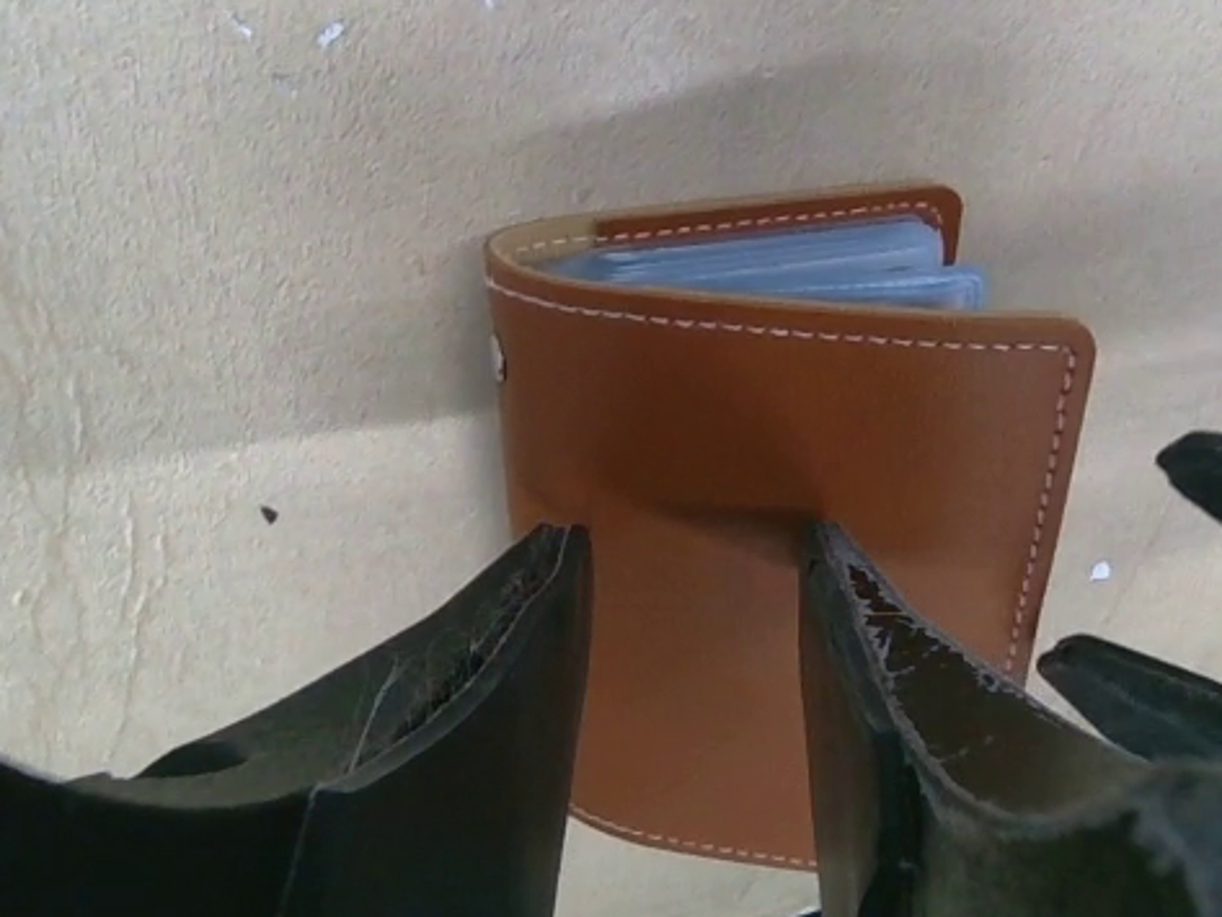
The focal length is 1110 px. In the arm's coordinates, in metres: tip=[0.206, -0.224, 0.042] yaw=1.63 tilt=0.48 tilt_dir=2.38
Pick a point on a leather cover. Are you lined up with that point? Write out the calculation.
Leather cover: pixel (714, 414)
Where the gripper would land: (683, 530)
Gap right in the image ≈ 0.004 m
Gap up in the image ≈ 0.019 m
Image right, in the arm's axes = (cos(yaw), sin(yaw)) = (cos(1.63), sin(1.63)) = (-0.059, 0.998)
Image up, in the arm's axes = (-sin(yaw), cos(yaw)) = (-0.998, -0.059)
Move = gap right · image right + gap up · image up = 0.004 · (-0.059, 0.998) + 0.019 · (-0.998, -0.059) = (-0.019, 0.003) m
Goal = tip + move = (0.206, -0.224) + (-0.019, 0.003) = (0.187, -0.221) m
Distance to move = √((-0.019)² + 0.003²) = 0.019 m
Lined up (within 0.02 m)? 0.019 < 0.02, so yes
